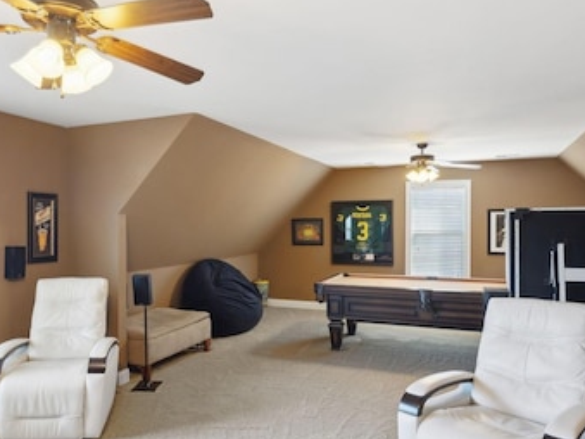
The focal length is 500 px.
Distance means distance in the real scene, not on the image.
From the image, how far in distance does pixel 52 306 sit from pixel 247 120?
2379 millimetres

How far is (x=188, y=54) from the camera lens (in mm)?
2902

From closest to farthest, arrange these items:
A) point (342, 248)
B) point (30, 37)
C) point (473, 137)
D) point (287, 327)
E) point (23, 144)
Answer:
point (30, 37), point (23, 144), point (473, 137), point (287, 327), point (342, 248)

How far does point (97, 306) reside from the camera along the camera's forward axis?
3.95 meters

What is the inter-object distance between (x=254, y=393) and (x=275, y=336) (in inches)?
86.7

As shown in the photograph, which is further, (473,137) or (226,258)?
(226,258)

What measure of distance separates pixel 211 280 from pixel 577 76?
480cm

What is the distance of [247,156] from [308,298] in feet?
12.1

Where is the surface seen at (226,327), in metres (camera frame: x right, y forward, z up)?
(-0.89, 6.54, -1.44)

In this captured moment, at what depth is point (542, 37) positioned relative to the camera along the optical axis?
2.82m

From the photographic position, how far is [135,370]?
194 inches

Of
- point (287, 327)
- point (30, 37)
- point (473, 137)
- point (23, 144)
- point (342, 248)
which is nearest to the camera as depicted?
point (30, 37)

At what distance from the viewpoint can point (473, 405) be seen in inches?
121

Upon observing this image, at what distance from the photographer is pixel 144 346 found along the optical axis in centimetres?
474

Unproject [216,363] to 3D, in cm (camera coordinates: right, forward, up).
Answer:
(-84, 529, -156)

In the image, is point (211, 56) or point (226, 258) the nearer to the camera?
point (211, 56)

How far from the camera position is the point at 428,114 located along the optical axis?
15.2ft

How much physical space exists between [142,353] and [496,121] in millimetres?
4084

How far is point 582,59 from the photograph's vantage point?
3.20 metres

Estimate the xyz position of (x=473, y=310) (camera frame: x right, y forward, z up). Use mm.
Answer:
(1837, 5252, -939)

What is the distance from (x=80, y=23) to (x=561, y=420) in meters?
2.67

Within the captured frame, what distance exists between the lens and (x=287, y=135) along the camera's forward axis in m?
5.49

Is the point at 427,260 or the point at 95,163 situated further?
the point at 427,260
